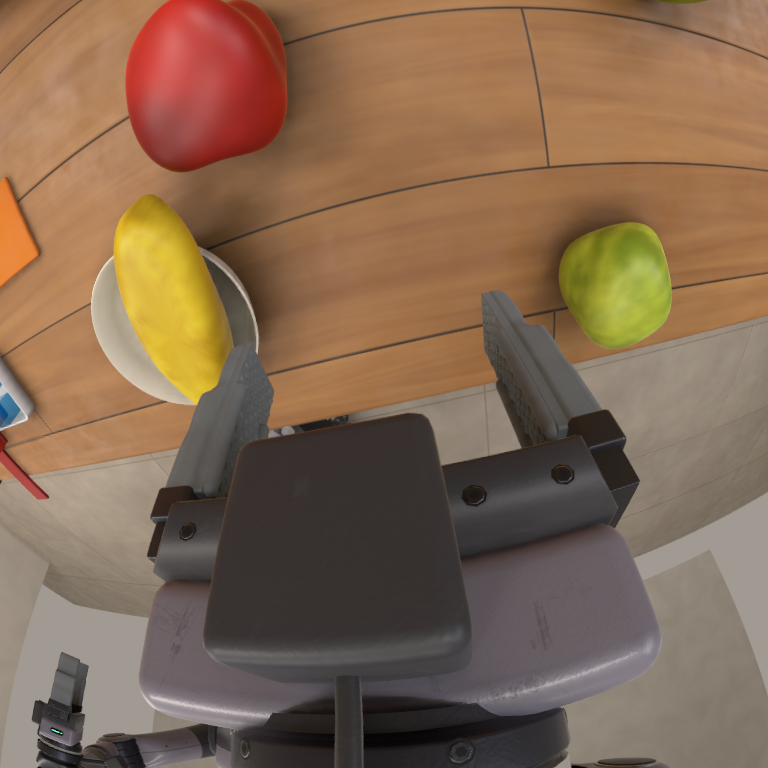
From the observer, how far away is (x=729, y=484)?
6.877 ft

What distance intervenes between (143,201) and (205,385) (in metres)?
0.132

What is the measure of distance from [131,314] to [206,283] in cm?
5.1

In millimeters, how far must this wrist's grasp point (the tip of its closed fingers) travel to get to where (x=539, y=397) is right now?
80

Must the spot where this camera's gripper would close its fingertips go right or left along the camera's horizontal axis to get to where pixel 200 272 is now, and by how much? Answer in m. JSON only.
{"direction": "left", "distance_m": 0.102}

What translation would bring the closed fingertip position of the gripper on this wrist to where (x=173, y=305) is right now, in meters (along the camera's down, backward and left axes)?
(-0.029, -0.039, 0.117)

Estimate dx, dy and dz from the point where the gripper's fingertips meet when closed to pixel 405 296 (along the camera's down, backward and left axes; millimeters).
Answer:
(-55, -151, -23)

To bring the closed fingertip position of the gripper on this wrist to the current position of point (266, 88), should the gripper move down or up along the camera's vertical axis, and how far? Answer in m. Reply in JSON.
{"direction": "up", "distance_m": 0.136}

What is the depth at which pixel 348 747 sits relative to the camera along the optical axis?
0.029 m

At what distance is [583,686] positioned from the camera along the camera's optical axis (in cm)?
3.8

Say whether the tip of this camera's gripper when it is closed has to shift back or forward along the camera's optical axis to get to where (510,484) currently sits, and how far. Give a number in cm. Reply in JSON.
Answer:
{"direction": "back", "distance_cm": 9.0}

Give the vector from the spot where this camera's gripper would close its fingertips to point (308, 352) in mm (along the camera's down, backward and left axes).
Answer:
(-12, -179, 62)

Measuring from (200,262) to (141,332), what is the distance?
2.26 inches

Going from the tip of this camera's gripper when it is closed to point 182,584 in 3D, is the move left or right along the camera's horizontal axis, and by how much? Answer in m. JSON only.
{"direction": "left", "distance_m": 0.035}

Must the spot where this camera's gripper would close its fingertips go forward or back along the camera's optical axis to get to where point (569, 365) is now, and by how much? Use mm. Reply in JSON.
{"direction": "back", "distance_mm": 55}

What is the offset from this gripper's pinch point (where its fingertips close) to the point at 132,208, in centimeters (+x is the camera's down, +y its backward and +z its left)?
(-8.4, -1.2, 13.8)

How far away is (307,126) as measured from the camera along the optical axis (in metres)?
0.219

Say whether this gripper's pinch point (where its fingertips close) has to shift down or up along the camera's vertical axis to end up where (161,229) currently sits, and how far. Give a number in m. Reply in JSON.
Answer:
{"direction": "up", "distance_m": 0.067}

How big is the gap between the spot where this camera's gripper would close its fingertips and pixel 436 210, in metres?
0.162

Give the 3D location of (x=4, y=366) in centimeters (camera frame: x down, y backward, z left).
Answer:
(-2.2, -30.5, 46.8)
